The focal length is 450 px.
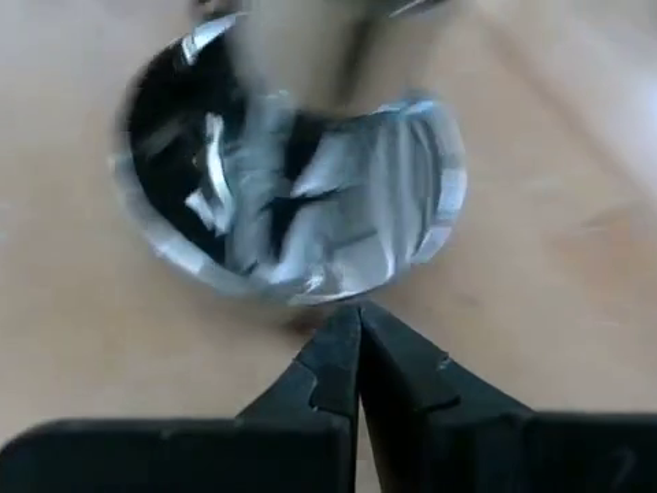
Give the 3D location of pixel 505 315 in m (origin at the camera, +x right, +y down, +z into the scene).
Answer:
(0.050, 0.020, 0.128)

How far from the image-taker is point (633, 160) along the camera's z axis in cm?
16.3

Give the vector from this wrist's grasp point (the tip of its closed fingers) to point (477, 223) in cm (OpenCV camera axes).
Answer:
(4.0, -2.6, 3.8)

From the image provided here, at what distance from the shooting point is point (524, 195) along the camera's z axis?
15.4 cm

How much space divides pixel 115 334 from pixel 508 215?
0.128 metres

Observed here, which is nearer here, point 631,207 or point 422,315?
point 422,315

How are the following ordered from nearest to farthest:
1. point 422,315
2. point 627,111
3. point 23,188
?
point 422,315
point 23,188
point 627,111

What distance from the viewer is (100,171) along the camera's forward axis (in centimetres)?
15.4

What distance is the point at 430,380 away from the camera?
66 mm

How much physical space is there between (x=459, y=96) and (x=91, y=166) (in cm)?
14.0

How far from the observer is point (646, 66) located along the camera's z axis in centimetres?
18.8

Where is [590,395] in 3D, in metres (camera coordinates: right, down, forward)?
(0.069, 0.039, 0.118)

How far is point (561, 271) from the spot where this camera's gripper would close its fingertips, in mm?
68

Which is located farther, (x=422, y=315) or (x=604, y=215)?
(x=604, y=215)

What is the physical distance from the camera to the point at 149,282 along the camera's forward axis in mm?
135

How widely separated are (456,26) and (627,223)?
0.363ft

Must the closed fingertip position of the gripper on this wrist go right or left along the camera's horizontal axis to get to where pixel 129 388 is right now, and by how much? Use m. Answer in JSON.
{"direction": "left", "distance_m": 0.063}

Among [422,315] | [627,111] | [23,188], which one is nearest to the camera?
[422,315]

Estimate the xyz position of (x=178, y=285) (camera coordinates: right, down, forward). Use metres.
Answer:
(-0.046, 0.012, 0.135)

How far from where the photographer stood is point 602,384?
0.119m

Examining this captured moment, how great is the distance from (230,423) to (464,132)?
155 mm

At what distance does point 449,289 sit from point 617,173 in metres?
0.082

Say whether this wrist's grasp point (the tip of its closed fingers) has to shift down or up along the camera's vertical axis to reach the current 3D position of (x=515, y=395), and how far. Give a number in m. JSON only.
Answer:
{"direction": "down", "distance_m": 0.020}

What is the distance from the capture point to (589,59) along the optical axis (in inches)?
7.44

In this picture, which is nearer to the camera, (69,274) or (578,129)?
(69,274)

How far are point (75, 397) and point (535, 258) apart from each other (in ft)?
0.453

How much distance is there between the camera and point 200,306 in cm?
13.2
